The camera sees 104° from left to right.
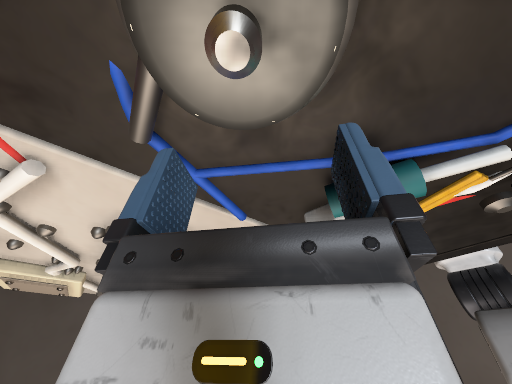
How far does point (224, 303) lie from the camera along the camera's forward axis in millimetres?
55

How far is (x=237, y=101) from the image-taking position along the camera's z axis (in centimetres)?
20.9

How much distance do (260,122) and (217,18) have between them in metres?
0.104

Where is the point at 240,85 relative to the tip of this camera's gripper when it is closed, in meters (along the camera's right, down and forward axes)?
(-0.016, -0.084, 0.067)

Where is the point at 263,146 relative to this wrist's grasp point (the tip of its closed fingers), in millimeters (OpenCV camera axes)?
(11, -48, 173)

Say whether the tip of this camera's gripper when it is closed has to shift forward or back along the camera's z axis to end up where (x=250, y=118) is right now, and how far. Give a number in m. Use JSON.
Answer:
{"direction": "forward", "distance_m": 0.094}

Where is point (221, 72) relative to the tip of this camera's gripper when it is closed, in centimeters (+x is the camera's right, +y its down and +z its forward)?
(-2.9, -7.8, 3.6)

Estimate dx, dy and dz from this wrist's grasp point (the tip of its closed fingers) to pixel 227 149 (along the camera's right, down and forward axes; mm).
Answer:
(-44, -45, 178)

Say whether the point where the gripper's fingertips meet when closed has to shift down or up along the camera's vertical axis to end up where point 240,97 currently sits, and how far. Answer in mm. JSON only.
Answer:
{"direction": "up", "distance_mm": 76}

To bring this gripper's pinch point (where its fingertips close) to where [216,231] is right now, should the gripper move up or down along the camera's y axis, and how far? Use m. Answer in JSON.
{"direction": "down", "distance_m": 0.034}

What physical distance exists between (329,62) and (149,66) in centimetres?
16.6

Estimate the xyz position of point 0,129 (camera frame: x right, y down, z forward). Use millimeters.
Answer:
(-351, -86, 278)

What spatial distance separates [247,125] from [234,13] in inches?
4.18

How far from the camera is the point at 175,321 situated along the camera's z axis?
0.179 feet

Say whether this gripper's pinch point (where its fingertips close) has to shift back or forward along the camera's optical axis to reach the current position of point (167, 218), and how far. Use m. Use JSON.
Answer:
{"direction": "back", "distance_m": 0.022}

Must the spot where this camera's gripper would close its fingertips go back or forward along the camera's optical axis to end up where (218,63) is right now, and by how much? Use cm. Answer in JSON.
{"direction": "forward", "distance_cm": 2.7}

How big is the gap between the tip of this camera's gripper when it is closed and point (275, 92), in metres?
0.109

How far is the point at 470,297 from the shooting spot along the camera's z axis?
0.635 meters

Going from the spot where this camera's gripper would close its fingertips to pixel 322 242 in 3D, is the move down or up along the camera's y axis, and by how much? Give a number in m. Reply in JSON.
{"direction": "down", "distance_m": 0.036}

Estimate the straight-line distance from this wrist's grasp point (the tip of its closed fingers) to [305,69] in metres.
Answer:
0.116
